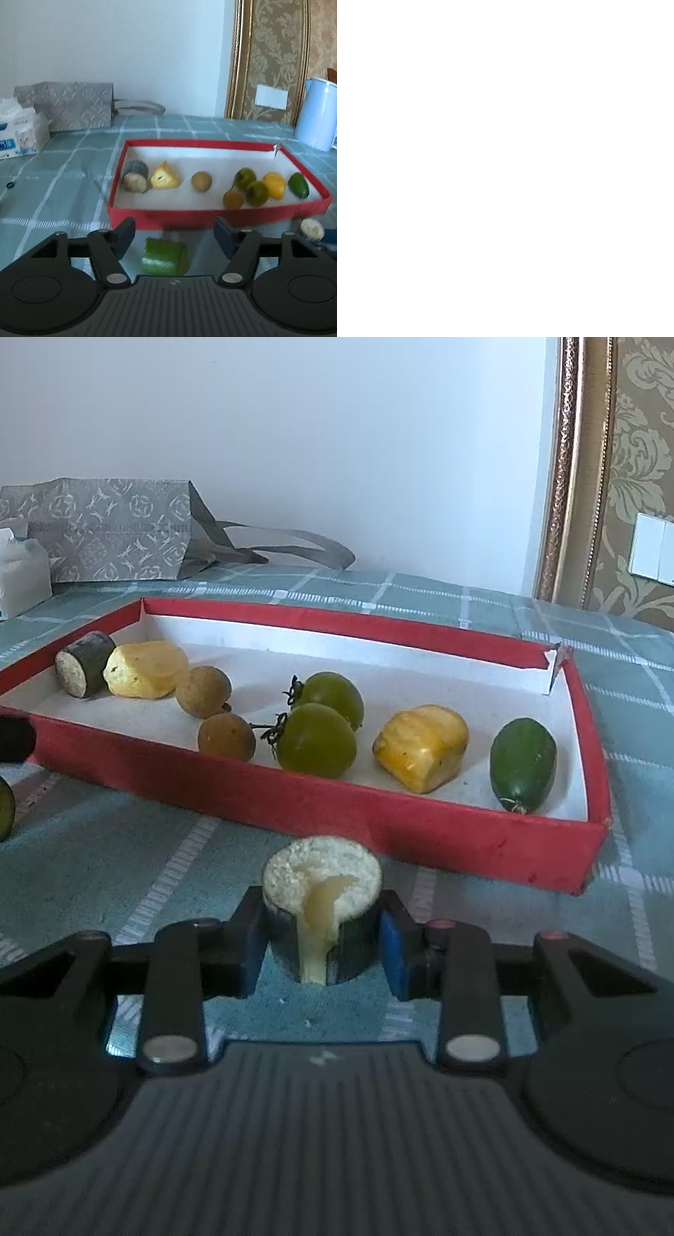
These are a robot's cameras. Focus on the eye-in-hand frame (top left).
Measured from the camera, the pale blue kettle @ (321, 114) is 47.8 centimetres away.
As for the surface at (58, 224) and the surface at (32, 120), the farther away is the surface at (32, 120).
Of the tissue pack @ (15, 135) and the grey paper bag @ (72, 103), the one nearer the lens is the tissue pack.
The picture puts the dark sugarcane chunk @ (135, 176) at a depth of 25.3 centimetres.
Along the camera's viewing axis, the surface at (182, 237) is 20.6 centimetres out.
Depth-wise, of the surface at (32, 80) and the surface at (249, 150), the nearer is the surface at (249, 150).
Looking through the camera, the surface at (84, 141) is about 41.7 centimetres away.
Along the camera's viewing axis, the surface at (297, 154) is 44.5 centimetres out.
